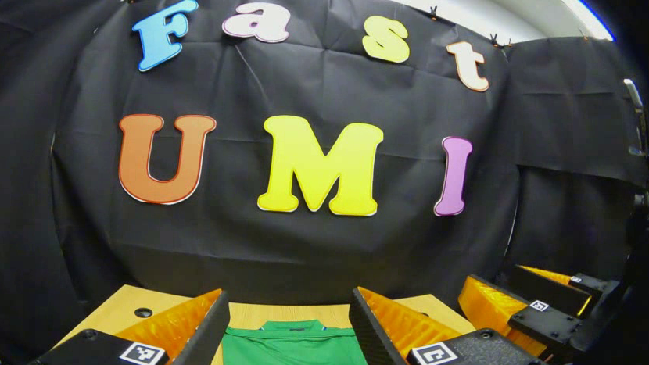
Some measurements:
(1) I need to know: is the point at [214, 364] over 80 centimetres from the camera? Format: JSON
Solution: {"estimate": false}
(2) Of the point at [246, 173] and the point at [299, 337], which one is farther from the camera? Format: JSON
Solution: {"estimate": "point at [246, 173]"}
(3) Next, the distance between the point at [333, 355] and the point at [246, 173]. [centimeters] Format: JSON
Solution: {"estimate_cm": 57}
